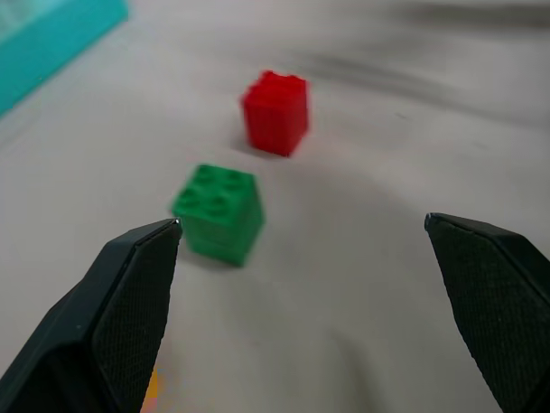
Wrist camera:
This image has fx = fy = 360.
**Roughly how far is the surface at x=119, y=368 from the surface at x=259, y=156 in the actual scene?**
16.9 cm.

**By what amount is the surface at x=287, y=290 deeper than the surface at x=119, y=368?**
9.6 cm.

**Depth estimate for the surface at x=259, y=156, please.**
21.9 cm.

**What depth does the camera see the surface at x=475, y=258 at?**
7.9 cm.

